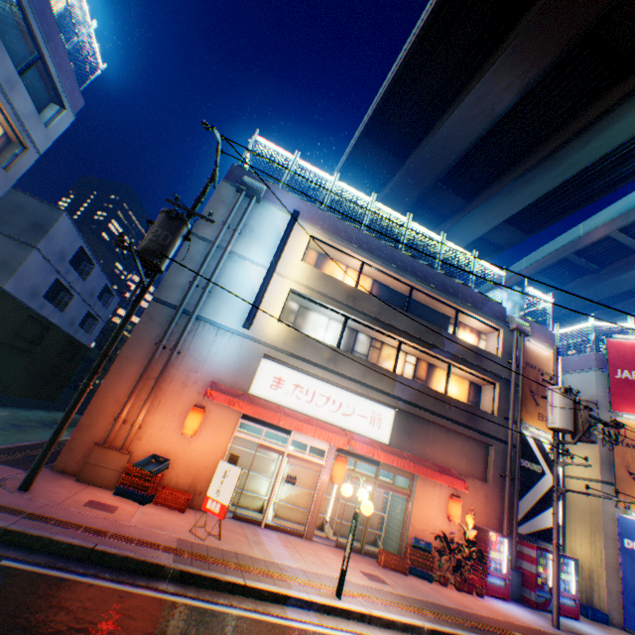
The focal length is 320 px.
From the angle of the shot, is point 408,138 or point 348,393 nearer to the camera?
point 348,393

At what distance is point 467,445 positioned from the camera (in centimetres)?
1427

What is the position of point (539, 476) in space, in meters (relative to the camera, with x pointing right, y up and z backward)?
(10.16, -7.30, -14.55)

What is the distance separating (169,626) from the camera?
4.43m

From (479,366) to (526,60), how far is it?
1645 centimetres

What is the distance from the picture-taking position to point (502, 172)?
2433 cm

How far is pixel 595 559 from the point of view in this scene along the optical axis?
14.9 m

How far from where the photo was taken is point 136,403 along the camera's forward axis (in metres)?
10.1

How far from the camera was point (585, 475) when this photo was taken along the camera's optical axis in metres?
16.6

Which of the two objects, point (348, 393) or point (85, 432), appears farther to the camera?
point (348, 393)

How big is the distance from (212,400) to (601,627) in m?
17.6

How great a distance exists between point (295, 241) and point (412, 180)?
1624 cm

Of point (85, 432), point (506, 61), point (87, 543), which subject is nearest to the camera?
point (87, 543)

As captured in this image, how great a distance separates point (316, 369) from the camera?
12.6m

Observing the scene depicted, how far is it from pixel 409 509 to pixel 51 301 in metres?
28.4

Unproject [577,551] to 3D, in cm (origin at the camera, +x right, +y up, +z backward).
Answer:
(1282, -1150, -1562)

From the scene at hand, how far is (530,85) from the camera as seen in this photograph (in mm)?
17812

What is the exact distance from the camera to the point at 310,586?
685cm

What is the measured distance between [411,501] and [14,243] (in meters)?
25.6

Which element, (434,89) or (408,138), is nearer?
(434,89)

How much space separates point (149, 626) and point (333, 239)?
13348 mm

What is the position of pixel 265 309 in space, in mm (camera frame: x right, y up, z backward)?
(-2062, 334, -12570)

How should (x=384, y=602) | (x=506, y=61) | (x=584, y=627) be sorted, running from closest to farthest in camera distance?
(x=384, y=602), (x=584, y=627), (x=506, y=61)
